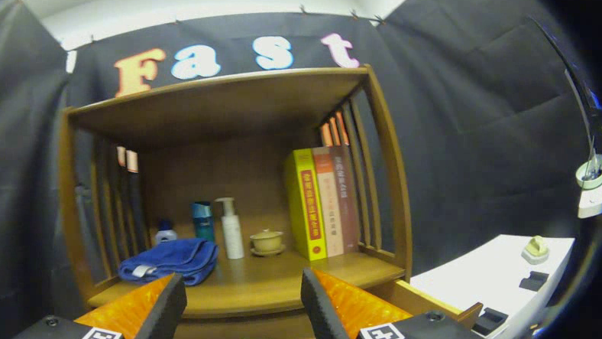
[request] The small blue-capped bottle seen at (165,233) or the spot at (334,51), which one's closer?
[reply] The small blue-capped bottle seen at (165,233)
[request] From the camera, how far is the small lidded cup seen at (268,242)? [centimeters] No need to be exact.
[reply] 60 centimeters
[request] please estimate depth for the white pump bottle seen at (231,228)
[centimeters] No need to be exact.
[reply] 62 centimeters
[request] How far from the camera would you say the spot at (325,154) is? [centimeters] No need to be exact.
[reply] 58 centimeters
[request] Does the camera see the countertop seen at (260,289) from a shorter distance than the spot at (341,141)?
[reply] Yes
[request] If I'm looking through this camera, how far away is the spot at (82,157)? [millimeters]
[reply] 868 millimeters
